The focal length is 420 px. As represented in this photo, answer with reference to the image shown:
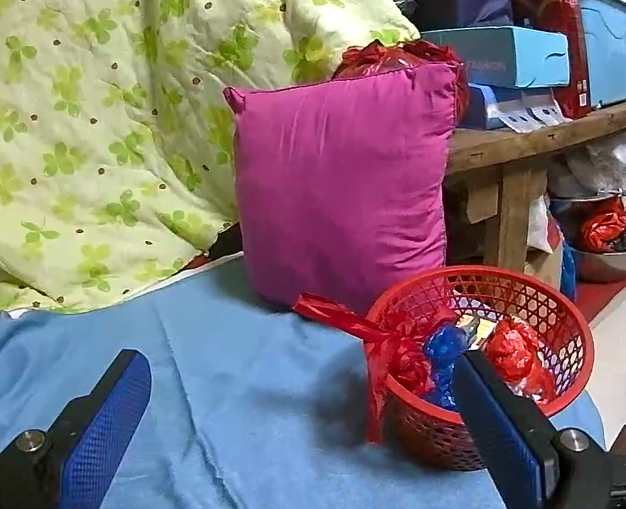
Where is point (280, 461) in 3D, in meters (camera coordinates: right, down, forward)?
(-0.035, 0.234, 0.430)

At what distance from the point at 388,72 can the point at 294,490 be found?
0.52m

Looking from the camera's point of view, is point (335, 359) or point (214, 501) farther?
point (335, 359)

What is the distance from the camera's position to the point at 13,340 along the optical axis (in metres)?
0.67

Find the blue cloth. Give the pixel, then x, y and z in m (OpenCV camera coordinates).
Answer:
[230,440], at (-0.097, 0.225, 0.462)

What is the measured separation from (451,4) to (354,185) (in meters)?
0.48

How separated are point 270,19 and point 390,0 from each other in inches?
9.76

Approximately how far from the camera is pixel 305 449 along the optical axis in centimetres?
44.5

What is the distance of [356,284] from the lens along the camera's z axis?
0.57 metres

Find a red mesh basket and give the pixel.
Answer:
(557,317)

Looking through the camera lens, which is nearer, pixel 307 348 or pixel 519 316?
pixel 519 316

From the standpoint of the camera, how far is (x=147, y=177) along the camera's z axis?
41.60 inches

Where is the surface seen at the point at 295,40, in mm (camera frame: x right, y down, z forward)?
(-33, -423, 751)

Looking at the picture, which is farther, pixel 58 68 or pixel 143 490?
pixel 58 68

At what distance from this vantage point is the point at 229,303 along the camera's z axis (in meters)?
0.79

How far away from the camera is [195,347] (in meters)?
0.65

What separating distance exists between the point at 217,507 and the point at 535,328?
0.41 metres

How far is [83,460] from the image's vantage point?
7.3cm

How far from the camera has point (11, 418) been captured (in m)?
0.53
